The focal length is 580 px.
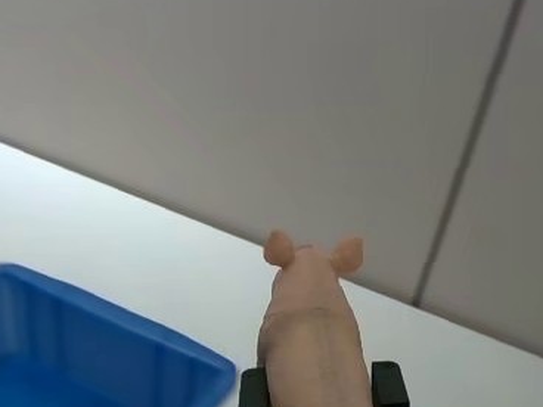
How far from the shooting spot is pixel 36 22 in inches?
22.58

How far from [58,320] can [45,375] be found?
0.045 meters

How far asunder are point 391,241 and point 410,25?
17.9 cm

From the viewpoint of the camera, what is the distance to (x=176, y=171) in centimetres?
56.9

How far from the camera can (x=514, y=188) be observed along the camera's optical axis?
0.441 metres

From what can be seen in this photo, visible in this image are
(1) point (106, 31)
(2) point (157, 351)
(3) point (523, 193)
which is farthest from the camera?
(1) point (106, 31)

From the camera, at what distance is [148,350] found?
330 millimetres

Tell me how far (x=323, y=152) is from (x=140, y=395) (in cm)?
25.1

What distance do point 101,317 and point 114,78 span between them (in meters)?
0.292

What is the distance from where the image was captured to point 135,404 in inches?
13.90

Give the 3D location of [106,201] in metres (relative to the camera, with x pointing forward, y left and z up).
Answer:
(0.569, 0.157, 0.001)

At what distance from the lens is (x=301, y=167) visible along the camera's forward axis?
511 mm

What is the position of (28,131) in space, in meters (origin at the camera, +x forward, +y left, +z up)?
(0.629, 0.253, 0.074)

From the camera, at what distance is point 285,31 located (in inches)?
18.64

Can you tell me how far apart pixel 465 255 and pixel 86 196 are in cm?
35.6

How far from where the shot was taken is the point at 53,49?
0.576 m

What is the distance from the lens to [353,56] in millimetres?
458

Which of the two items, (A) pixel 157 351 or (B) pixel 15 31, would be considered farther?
(B) pixel 15 31

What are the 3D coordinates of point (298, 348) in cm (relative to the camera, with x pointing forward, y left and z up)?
(15.0, -0.7, -3.8)

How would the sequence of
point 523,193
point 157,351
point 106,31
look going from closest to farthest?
point 157,351 < point 523,193 < point 106,31

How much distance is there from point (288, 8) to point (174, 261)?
9.00 inches

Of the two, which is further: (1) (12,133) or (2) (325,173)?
(1) (12,133)
